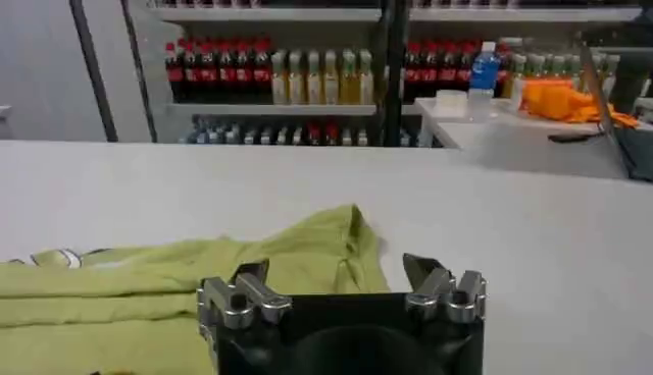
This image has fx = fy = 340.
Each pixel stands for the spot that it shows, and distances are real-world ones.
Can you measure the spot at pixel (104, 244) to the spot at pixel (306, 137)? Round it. approximately 1.17 meters
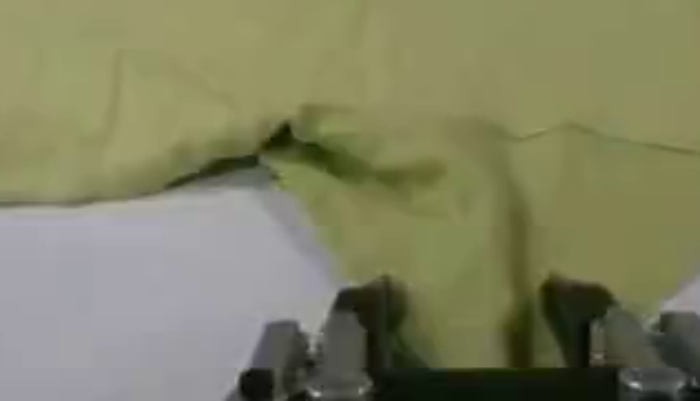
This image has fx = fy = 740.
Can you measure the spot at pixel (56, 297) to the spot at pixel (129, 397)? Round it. approximately 0.05 meters
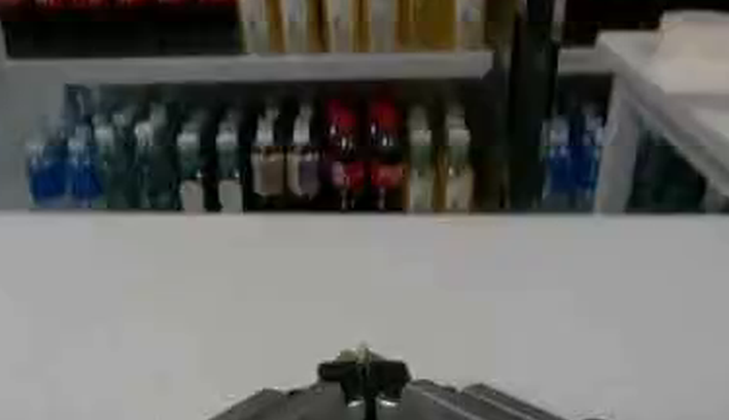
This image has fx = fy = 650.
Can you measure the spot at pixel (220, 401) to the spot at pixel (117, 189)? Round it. approximately 1.02 meters
